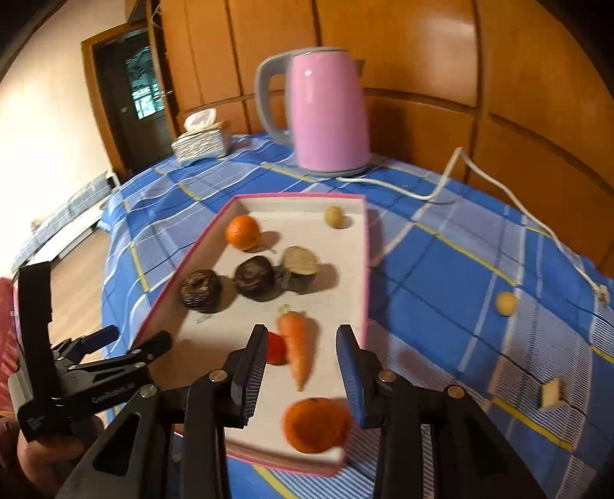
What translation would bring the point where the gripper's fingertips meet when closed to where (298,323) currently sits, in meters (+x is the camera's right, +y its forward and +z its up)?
(-0.004, 0.052, -0.007)

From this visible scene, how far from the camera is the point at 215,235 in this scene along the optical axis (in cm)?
28.9

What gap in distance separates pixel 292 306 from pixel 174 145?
26.57 inches

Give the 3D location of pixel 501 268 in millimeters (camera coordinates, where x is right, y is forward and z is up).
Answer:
(258, 224, 0)

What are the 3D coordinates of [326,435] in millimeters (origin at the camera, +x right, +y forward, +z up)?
(14, 107, -92)

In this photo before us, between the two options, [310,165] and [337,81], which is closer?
[337,81]

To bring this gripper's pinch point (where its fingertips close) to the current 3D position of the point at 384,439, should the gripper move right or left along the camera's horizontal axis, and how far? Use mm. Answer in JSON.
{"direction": "right", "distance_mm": 22}

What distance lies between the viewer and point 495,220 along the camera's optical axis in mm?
289

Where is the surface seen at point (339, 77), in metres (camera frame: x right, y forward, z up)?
(0.059, 0.283, 0.306)

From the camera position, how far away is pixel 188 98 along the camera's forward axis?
0.941 meters

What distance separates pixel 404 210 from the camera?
0.312m

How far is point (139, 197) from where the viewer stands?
521 millimetres

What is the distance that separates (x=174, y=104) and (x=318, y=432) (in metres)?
2.256

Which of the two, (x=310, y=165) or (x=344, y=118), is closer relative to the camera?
(x=344, y=118)

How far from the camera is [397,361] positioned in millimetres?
171

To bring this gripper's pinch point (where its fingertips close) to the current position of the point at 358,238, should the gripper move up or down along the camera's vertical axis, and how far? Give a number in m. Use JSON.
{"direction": "up", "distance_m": 0.071}

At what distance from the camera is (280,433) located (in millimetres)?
137

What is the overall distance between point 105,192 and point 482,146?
99.53 inches

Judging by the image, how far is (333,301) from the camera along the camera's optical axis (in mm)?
216

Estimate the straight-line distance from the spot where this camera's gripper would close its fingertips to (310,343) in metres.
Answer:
0.064

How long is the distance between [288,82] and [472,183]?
1.335 feet

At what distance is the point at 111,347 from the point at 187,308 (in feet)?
0.632

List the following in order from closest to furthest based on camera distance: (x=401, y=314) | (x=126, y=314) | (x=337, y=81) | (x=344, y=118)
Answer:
1. (x=401, y=314)
2. (x=126, y=314)
3. (x=337, y=81)
4. (x=344, y=118)

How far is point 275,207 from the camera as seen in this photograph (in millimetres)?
329

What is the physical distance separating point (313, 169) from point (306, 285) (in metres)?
0.268

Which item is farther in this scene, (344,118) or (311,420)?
(344,118)

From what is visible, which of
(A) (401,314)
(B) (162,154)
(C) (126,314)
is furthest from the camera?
(B) (162,154)
